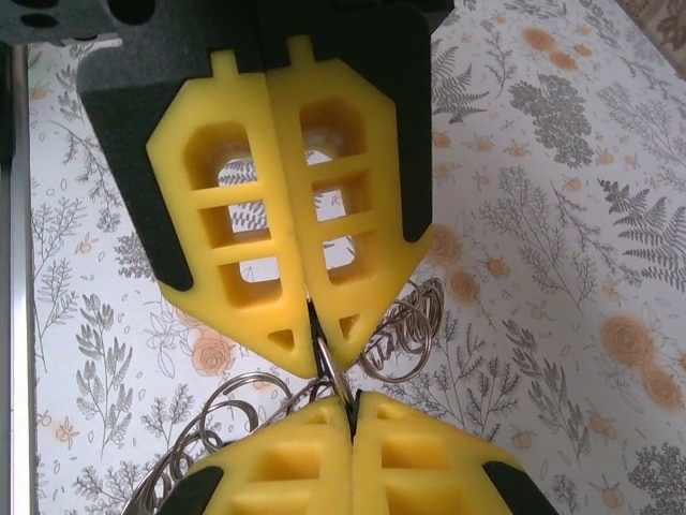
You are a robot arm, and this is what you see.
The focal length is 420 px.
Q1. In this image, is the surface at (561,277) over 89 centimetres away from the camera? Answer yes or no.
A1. No.

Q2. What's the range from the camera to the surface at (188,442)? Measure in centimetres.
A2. Roughly 26.5 centimetres.

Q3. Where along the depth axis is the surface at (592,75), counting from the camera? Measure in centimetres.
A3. Roughly 48.1 centimetres.

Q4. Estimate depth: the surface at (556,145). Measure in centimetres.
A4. Roughly 42.5 centimetres.

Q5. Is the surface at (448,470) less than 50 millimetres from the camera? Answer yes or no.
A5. No.

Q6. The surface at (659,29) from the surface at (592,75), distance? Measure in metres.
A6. Roughly 0.175 metres.

